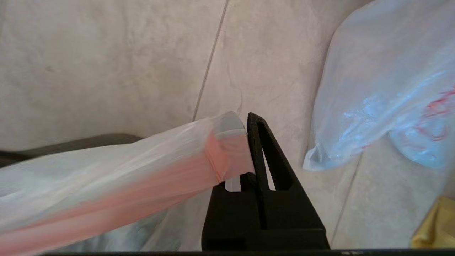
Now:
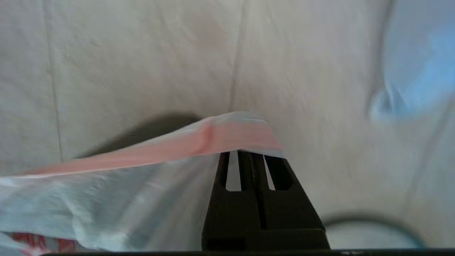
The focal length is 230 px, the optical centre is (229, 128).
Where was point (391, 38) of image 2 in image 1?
[319, 108]
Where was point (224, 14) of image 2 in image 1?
[189, 68]
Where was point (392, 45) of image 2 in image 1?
[320, 114]
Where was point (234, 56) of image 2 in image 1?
[194, 104]
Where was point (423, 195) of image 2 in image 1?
[344, 238]
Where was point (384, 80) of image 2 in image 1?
[314, 139]
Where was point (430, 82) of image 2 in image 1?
[346, 145]
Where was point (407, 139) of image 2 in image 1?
[331, 189]
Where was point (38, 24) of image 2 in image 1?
out of view
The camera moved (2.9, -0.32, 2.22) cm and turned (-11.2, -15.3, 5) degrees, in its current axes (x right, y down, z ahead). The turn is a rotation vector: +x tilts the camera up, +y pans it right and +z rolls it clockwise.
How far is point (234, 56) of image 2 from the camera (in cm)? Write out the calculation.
In image 1: (194, 104)
Lens distortion: small
With the camera's turn undone = (194, 104) rotated by (11.2, 15.3, -5) degrees = (252, 58)
Shift in x = 252 - 234 = 18 px
Pixels from centre = 252 - 229 = 23 px
Depth = (focal length * move right - pixels from centre * move ahead) / shift = (230 * 2.9 - 23 * 2.22) / 18 = (667 - 51.06) / 18 = 615.94 / 18 = 34.2 cm
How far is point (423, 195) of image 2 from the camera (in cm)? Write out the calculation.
In image 1: (344, 238)
Lens distortion: small
With the camera's turn undone = (344, 238) rotated by (11.2, 15.3, -5) degrees = (431, 188)
Shift in x = 431 - 423 = 8 px, too small to triangulate
Estimated depth ≈ 35.3 cm
